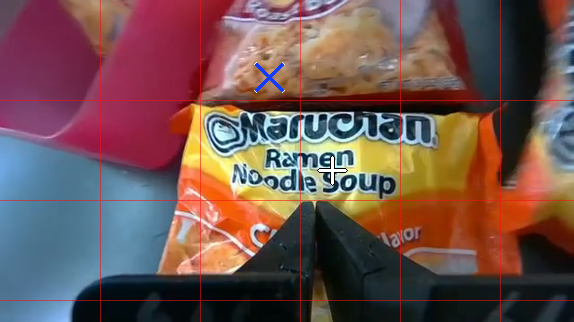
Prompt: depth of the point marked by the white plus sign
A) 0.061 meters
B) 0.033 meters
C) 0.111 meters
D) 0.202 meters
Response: C

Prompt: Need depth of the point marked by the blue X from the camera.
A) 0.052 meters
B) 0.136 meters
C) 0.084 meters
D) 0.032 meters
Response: B

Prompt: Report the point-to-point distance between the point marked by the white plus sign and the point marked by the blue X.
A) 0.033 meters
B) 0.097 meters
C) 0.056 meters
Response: C

